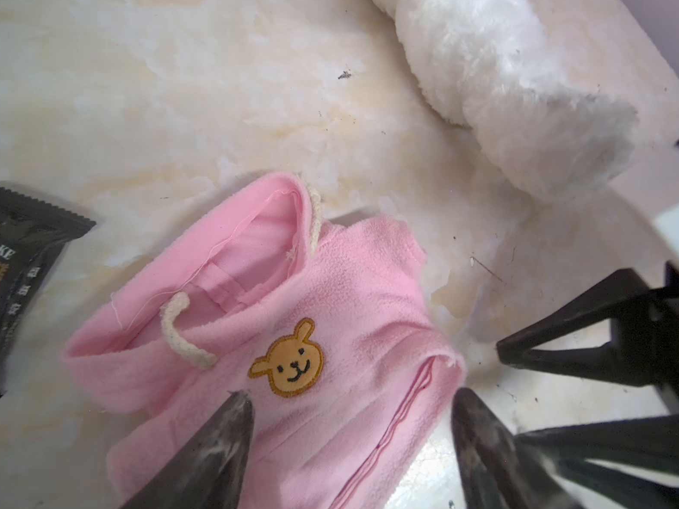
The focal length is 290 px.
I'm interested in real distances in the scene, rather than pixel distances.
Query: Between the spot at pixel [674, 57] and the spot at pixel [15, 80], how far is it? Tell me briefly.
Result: It comes to 858 mm.
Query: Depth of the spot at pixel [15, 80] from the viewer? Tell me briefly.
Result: Somewhere near 175 mm.
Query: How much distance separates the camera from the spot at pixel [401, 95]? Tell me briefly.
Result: The spot at pixel [401, 95] sits about 254 mm away.
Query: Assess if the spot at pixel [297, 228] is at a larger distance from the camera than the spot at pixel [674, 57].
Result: No.
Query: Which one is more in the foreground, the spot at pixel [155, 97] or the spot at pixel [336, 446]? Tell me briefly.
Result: The spot at pixel [336, 446] is nearer.
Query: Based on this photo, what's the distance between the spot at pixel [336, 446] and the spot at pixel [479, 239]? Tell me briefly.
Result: I'd say 172 mm.
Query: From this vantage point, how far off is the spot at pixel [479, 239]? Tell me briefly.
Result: The depth is 229 mm.
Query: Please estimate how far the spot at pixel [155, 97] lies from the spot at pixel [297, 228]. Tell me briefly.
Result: Roughly 131 mm in a straight line.
